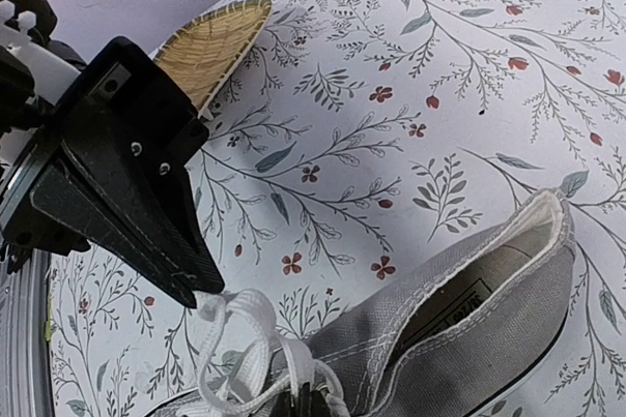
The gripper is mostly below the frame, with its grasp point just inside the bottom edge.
Gripper tips nearest to the grey shoe or the woven basket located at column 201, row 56? grey shoe
